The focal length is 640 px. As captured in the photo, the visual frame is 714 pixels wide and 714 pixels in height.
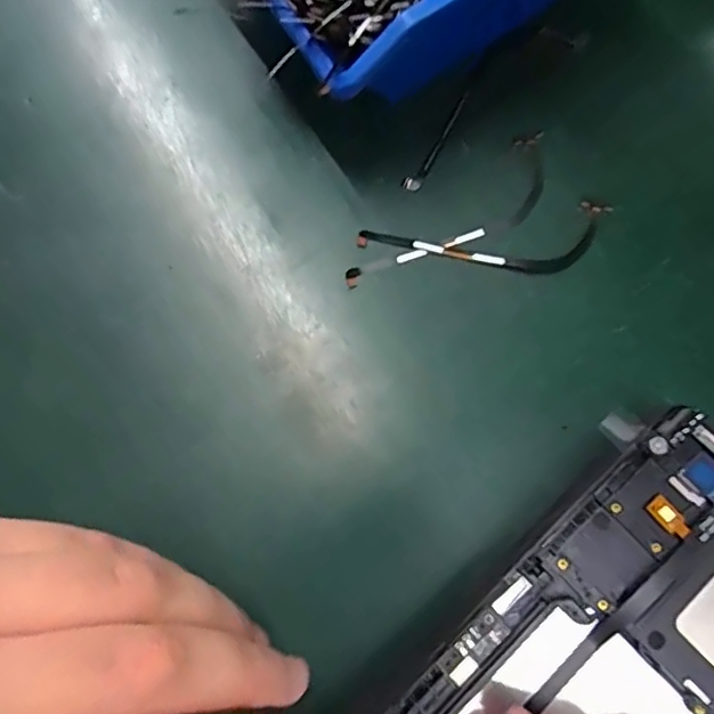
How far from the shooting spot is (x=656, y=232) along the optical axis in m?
0.226

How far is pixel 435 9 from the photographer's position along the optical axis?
17.1cm

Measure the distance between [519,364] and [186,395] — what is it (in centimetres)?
11.3

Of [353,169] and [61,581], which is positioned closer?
[61,581]

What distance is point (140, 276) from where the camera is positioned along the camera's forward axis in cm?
23.0

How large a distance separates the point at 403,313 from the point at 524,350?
4.3cm

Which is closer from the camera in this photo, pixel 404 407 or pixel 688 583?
pixel 688 583

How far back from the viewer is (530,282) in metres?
0.218

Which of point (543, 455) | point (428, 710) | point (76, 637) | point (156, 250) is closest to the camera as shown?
point (76, 637)

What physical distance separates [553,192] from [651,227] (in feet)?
0.120

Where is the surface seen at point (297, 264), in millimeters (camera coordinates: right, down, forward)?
(-21, -32, 221)

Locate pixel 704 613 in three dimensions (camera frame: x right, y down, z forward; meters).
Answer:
(0.094, 0.069, 0.174)

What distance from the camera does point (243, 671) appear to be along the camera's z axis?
14.0 cm

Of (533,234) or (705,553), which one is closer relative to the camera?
(705,553)

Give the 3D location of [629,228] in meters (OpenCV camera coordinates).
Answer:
(0.095, -0.045, 0.225)

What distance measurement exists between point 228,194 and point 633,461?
157 millimetres

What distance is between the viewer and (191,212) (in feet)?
0.750

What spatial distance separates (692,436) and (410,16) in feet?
0.455

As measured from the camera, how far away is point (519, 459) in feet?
0.689

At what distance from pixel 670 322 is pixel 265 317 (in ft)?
0.457

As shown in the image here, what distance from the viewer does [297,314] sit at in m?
0.217

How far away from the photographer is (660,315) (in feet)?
0.729

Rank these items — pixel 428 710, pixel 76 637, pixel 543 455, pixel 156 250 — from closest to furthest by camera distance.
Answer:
pixel 76 637
pixel 428 710
pixel 543 455
pixel 156 250
